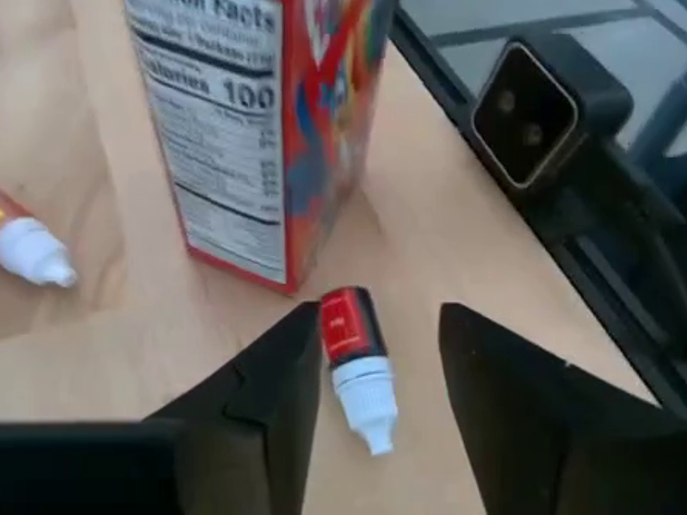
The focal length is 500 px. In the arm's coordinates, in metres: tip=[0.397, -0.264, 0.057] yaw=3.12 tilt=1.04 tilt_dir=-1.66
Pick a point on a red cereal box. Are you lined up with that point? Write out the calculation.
Red cereal box: pixel (261, 31)
Spot straight below the gripper: (358, 400)
Offset right in the picture ~ -0.030 m
Offset up in the picture ~ 0.031 m
Picture right, in the arm's axes = (cos(yaw), sin(yaw)) = (cos(3.12), sin(3.12)) = (-1.000, 0.022)
Picture up, in the arm's axes = (-sin(yaw), cos(yaw)) = (-0.022, -1.000)
Move = offset right * picture right + offset up * picture up = -0.030 * (-1.000, 0.022) + 0.031 * (-0.022, -1.000) = (0.029, -0.032) m
Goal = tip + move = (0.397, -0.264) + (0.029, -0.032) = (0.426, -0.296) m
Distance to move = sqrt(0.029**2 + (-0.032)**2) = 0.043 m
Lined up (within 0.02 m)? 0.043 >= 0.02, so no
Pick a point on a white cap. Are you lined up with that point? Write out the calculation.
White cap: pixel (362, 376)
Spot straight below the gripper: (358, 400)
Offset right in the picture ~ 0.001 m
Offset up in the picture ~ 0.006 m
Picture right, in the arm's axes = (cos(yaw), sin(yaw)) = (cos(3.12), sin(3.12)) = (-1.000, 0.022)
Picture up, in the arm's axes = (-sin(yaw), cos(yaw)) = (-0.022, -1.000)
Move = offset right * picture right + offset up * picture up = 0.001 * (-1.000, 0.022) + 0.006 * (-0.022, -1.000) = (-0.001, -0.006) m
Goal = tip + move = (0.397, -0.264) + (-0.001, -0.006) = (0.396, -0.270) m
Distance to move = sqrt((-0.001)**2 + (-0.006)**2) = 0.006 m
Lined up (within 0.02 m)? 0.006 < 0.02, so yes
